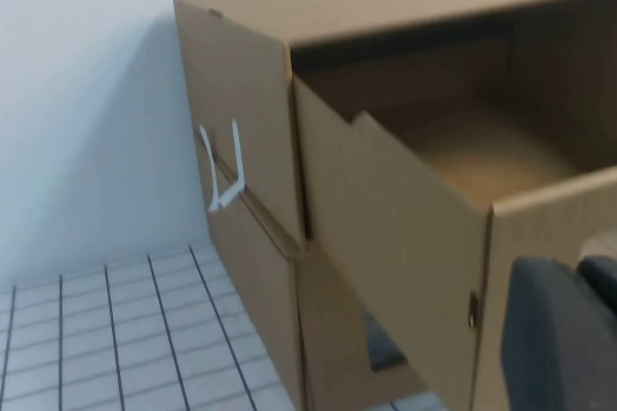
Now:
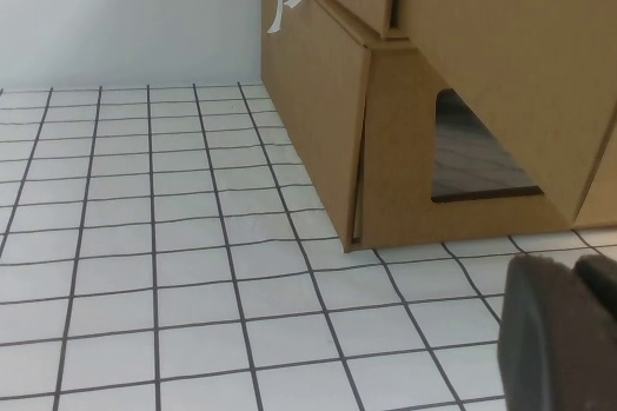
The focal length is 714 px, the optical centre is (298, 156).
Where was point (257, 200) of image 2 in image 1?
[219, 384]
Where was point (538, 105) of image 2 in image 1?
[425, 337]
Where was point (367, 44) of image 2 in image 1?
[290, 256]
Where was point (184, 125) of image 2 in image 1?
[144, 308]
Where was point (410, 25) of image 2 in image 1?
[322, 242]
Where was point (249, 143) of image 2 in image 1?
[206, 317]
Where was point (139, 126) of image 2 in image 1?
[102, 317]
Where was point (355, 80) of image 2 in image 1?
[285, 284]
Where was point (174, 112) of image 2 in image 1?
[134, 294]
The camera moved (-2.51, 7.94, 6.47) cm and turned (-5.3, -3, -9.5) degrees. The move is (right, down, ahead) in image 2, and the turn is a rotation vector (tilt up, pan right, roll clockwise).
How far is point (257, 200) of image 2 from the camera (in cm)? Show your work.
Same point in image 1: (219, 384)
Lens distortion: small
Without the rotation = (219, 384) rotated by (5.3, 3, 9.5) degrees = (228, 300)
Disparity in y = 300 − 200 = 100 px
Pixels from centre = 300 − 156 = 144 px
Depth = (focal length × move down − pixels from centre × move ahead) / disparity = (714 × 7.94 − 144 × 6.47) / 100 = (5669.16 − 931.68) / 100 = 4737.48 / 100 = 47.4 cm
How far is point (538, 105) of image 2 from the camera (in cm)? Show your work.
Same point in image 1: (425, 337)
Lens distortion: small
Without the rotation = (425, 337) rotated by (5.3, 3, 9.5) degrees = (435, 291)
Disparity in y = 291 − 105 = 186 px
Pixels from centre = 291 − 156 = 135 px
Depth = (focal length × move down − pixels from centre × move ahead) / disparity = (714 × 7.94 − 135 × 6.47) / 186 = (5669.16 − 873.45) / 186 = 4795.71 / 186 = 25.8 cm
